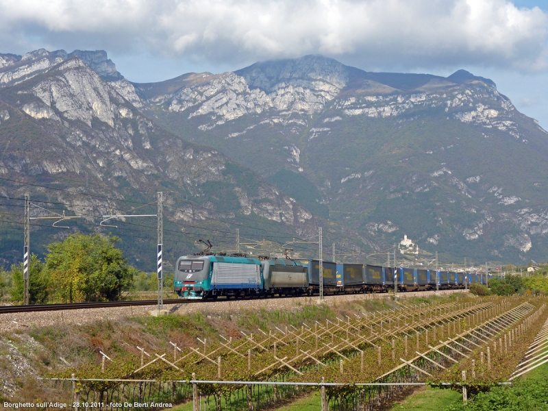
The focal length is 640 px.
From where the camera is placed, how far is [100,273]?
71.7 m

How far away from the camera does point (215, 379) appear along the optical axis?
29.8 meters

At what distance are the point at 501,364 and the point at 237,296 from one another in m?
37.3

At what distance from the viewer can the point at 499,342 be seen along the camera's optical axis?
45.8 meters

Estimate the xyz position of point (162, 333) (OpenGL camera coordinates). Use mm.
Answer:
(-7385, -8521, -42469)

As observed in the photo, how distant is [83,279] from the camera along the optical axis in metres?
70.1

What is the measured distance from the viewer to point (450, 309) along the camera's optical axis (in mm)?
79188

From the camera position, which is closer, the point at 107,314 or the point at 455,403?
the point at 455,403

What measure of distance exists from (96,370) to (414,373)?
22.9 metres

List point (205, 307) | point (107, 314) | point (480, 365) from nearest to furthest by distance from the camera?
point (480, 365) < point (107, 314) < point (205, 307)

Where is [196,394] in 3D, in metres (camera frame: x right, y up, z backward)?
(-3.39, -8.27, -27.94)

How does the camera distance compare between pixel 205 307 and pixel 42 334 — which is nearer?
pixel 42 334

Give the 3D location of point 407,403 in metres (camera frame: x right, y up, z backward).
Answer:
(7.11, -10.55, -34.16)

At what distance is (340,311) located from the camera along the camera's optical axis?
68.3 metres

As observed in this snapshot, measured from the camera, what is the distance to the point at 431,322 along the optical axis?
62844 mm

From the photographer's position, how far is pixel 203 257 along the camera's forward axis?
58.0 meters

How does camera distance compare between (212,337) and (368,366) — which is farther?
(212,337)

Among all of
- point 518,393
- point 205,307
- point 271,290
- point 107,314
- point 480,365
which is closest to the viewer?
point 518,393

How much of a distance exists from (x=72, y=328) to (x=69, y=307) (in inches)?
331

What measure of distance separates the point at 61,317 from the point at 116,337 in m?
3.47

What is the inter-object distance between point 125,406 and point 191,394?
5.00m

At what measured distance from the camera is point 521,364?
37094 millimetres

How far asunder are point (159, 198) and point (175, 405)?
59.4 feet
